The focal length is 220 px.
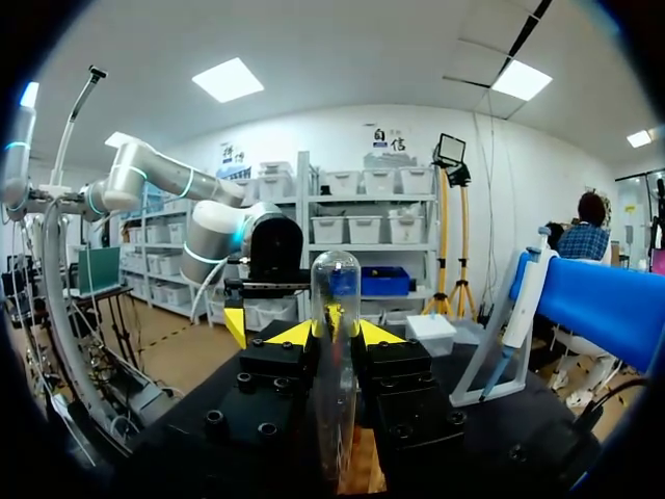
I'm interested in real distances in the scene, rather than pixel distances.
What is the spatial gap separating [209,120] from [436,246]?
125.92 inches

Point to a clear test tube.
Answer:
(335, 313)

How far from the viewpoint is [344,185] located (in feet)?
6.248

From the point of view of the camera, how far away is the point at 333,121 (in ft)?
7.677

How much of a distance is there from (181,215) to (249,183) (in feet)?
4.971

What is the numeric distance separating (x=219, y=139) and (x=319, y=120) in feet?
4.949

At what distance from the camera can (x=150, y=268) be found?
2311 millimetres

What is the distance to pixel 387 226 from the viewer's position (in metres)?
1.927

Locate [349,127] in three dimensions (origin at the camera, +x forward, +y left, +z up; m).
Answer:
(2.313, -0.149, 1.355)

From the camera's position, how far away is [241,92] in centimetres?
179.2

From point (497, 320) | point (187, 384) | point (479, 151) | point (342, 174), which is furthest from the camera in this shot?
point (479, 151)

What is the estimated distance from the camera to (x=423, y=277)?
2239mm

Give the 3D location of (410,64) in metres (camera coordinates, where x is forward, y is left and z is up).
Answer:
(1.479, -0.703, 1.691)

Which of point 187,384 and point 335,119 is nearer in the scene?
point 187,384

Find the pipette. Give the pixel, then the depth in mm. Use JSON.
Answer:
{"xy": [516, 310], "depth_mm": 178}

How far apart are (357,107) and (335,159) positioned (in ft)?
2.476

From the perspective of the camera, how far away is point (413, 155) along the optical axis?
2.217m

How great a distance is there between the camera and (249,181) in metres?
2.010

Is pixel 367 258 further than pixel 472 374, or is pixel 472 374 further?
pixel 367 258
